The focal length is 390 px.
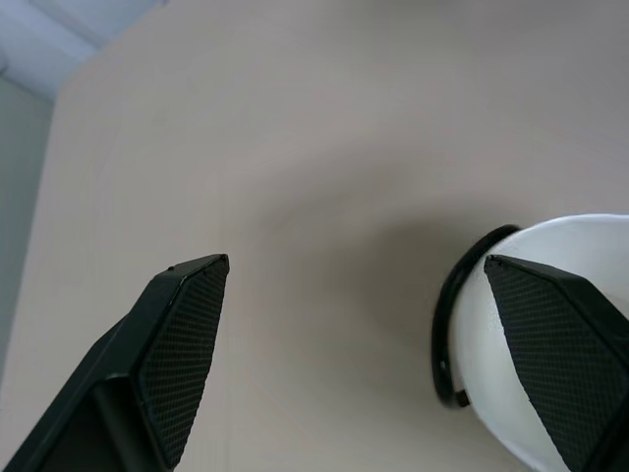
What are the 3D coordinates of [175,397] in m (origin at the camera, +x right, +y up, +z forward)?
(-0.025, -0.029, 0.069)

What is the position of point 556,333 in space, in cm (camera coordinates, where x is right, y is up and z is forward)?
(4.7, -1.9, 7.4)

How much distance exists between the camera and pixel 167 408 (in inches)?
2.57

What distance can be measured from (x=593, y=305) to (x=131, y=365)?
78 millimetres

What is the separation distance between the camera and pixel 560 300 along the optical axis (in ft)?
0.237

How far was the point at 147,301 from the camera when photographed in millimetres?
69

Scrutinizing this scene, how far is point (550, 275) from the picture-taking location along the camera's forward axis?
0.077 meters

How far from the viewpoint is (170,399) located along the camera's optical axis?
6.6cm

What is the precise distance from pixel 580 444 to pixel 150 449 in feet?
0.239

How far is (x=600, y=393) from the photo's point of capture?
6.2cm

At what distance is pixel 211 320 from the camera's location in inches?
3.52

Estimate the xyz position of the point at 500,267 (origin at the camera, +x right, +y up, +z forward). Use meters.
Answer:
(0.047, -0.008, 0.098)

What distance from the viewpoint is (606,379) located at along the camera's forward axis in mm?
61

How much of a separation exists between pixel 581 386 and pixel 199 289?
73 mm

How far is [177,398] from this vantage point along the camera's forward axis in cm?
6.9

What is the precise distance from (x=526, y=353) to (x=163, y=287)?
78 millimetres
